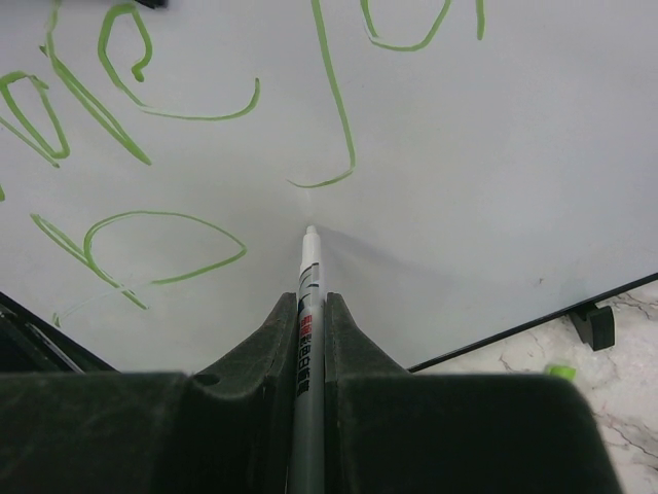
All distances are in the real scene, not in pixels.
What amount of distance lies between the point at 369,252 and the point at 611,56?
0.426 ft

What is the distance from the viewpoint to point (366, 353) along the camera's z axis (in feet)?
0.29

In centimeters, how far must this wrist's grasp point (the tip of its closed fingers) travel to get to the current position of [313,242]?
3.4

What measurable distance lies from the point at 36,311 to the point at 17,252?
1.46 inches

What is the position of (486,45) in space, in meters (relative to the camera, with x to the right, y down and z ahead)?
(0.059, -0.077, 0.151)

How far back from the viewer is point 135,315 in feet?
0.69

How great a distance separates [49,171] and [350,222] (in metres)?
0.13

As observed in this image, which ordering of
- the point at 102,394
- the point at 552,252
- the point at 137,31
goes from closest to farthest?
the point at 102,394
the point at 137,31
the point at 552,252

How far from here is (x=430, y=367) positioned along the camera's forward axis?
282 millimetres

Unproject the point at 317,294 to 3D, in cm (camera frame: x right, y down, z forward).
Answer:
(-0.5, 1.6, 13.9)

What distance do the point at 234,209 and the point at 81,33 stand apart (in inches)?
3.23

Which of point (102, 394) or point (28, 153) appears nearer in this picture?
point (102, 394)

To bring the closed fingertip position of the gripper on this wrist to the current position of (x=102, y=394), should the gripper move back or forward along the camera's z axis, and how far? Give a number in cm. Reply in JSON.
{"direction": "back", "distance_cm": 11.5}

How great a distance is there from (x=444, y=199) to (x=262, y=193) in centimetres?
8.5

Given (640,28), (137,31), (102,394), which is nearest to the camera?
(102,394)

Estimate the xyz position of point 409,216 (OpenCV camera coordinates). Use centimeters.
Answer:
(3.7, -1.6, 19.4)

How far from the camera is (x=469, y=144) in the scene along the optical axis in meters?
0.18

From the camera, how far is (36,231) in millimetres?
173

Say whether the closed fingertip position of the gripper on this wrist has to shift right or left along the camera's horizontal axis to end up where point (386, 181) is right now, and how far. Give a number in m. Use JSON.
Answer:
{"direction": "right", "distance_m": 0.030}

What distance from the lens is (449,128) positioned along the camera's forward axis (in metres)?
0.17

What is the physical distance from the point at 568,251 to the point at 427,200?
9.5 cm

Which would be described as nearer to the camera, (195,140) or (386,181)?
(195,140)

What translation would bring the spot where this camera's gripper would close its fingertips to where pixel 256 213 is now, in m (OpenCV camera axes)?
(-0.028, -0.036, 0.034)

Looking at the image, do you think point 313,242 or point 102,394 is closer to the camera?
point 102,394

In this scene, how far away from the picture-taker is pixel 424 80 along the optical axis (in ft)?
0.51

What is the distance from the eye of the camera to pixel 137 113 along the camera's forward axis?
15.0cm

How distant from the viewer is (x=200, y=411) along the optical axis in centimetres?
3.4
